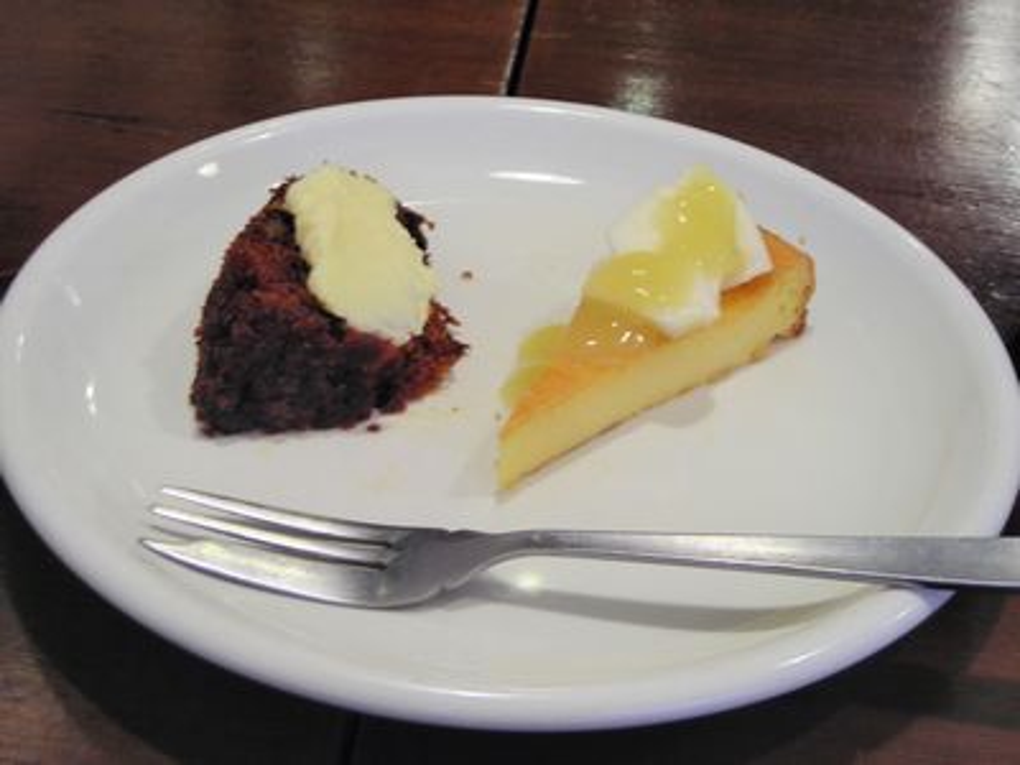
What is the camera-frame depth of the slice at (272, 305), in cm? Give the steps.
Edge pixels: (196, 347), (466, 347)
True span across the view ~ 6.3 cm
Span in the image = 466 - 196 = 270 px
Focal length ~ 1920 px
Distance from the camera = focal length * true span / span in the image = 1920 * 6.3 / 270 = 44.8 cm
